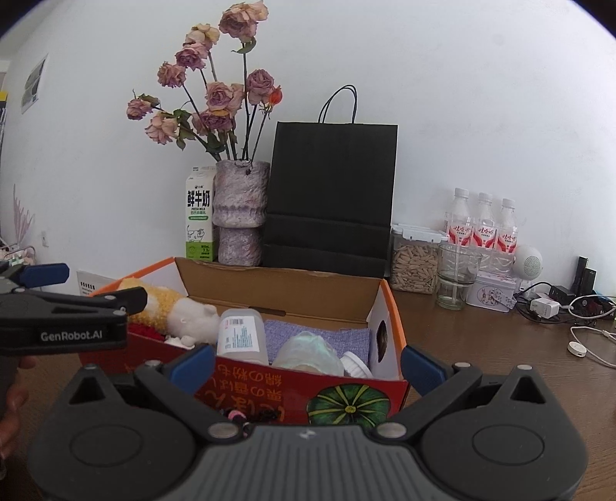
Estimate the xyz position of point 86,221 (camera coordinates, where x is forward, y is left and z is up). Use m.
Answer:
(0.903, 0.923, 0.235)

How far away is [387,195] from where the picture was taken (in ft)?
1.68

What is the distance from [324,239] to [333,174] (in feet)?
0.44

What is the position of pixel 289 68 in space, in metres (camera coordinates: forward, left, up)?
(0.581, 0.049, 0.533)

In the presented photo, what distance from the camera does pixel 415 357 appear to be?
11.4 centimetres

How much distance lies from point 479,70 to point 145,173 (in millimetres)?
1008

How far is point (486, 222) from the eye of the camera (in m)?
0.54

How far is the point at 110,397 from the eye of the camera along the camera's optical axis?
2.33 inches

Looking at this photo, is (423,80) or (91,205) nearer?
(423,80)

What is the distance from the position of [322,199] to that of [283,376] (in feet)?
1.43

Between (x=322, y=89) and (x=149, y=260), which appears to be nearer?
(x=322, y=89)

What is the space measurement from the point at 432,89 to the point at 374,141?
24.8cm

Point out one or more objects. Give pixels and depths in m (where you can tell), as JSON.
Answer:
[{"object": "vase", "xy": [240, 216], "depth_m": 0.600}, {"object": "glass", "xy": [457, 275]}, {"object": "white cap", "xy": [356, 370]}, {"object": "pale crumpled wrapper", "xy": [308, 350], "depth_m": 0.236}, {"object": "purple cloth", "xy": [327, 337]}, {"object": "counter", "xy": [500, 346], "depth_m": 0.355}]

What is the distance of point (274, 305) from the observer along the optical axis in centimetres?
42.9

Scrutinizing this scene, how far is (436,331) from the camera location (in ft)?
1.33

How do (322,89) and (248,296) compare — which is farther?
(322,89)

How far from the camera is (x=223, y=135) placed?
1.785 ft

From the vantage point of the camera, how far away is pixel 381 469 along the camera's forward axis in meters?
0.04
